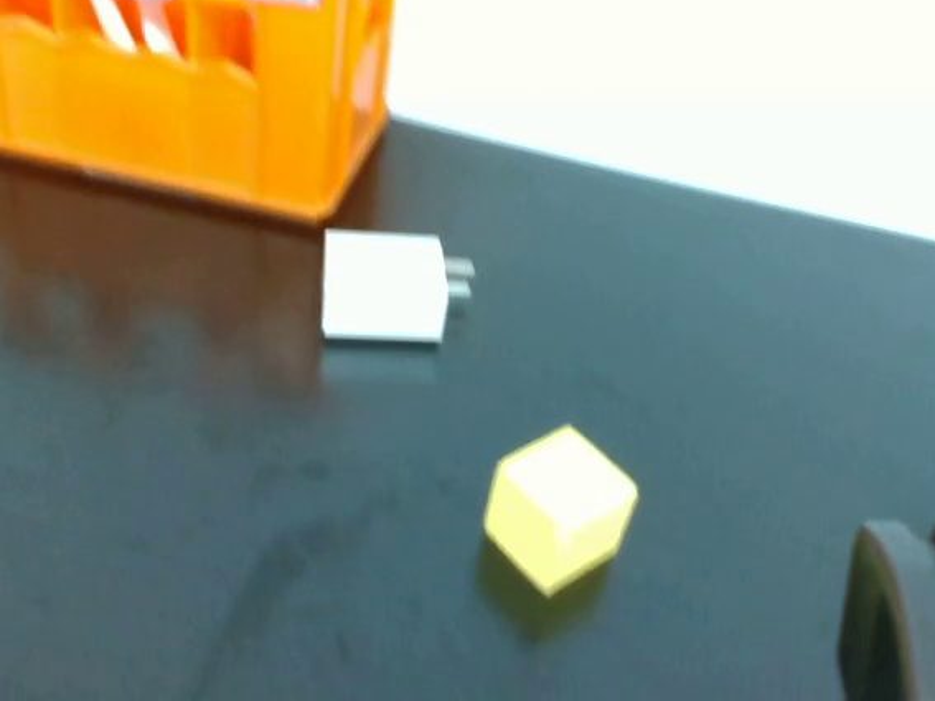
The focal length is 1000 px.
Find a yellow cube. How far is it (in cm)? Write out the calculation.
Location: (561, 505)
Endpoints: (506, 556), (609, 459)
Apparent size = sqrt((609 - 506)^2 + (556 - 459)^2) = 141 px
Physical size: about 5.1 cm
Depth = focal length * physical size / apparent size = 1000 * 5.1 / 141 = 36.2 cm
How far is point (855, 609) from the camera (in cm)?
11.5
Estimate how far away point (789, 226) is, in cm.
60.5
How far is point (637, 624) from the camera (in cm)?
35.4
